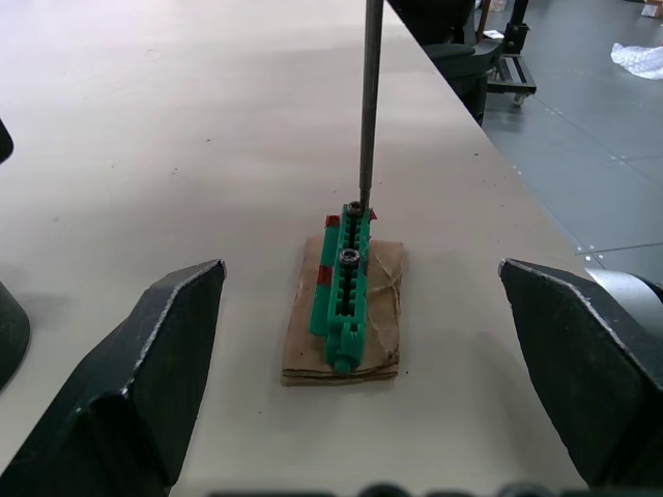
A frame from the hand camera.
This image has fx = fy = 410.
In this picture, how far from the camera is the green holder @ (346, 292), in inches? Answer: It's roughly 3.9 in from the lens.
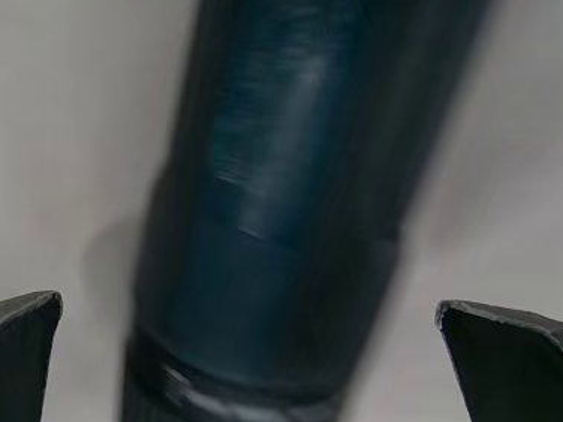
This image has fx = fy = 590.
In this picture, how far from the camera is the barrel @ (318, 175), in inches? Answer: It's roughly 2.9 in from the lens.
